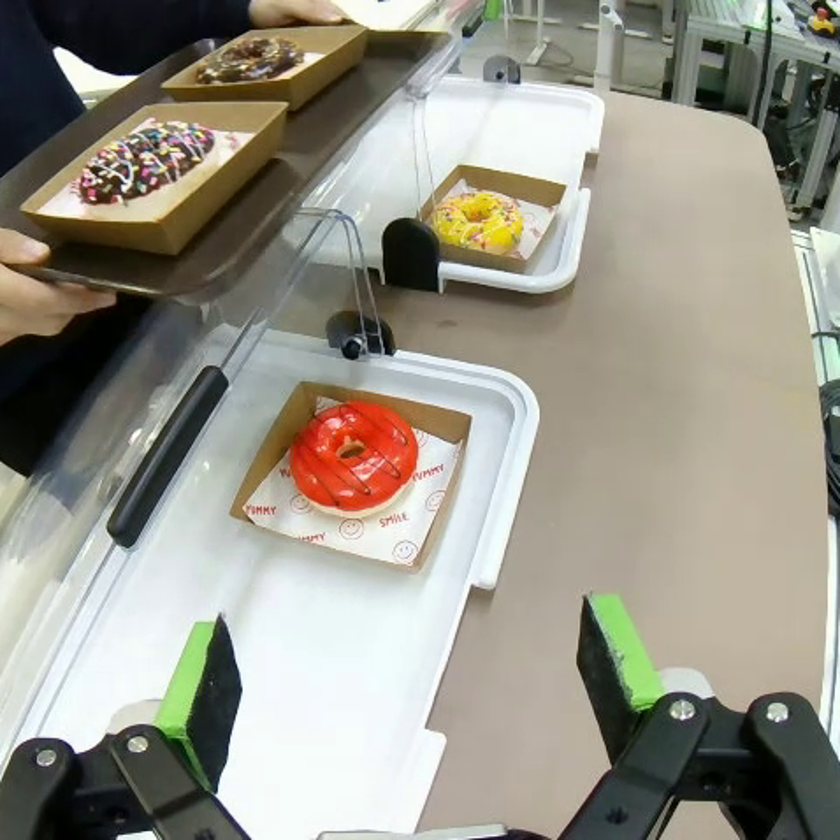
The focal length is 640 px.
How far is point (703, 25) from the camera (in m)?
1.533
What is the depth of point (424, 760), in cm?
33.6
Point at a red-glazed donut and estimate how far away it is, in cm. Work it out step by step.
Position in the image: (354, 454)
Endpoints: (311, 500), (396, 415)
Apparent size = √((396 - 311)² + (500 - 415)²) = 120 px
Actual size ≈ 9.0 cm
Distance from the camera = focal length · actual size / apparent size = 640 · 9.0 / 120 = 48.0 cm
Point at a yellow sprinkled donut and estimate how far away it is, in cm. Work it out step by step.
Position in the image: (475, 220)
Endpoints: (434, 211), (522, 229)
Apparent size = √((522 - 434)² + (229 - 211)²) = 90 px
Actual size ≈ 9.3 cm
Distance from the camera = focal length · actual size / apparent size = 640 · 9.3 / 90 = 66.1 cm
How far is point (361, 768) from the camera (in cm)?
34.7
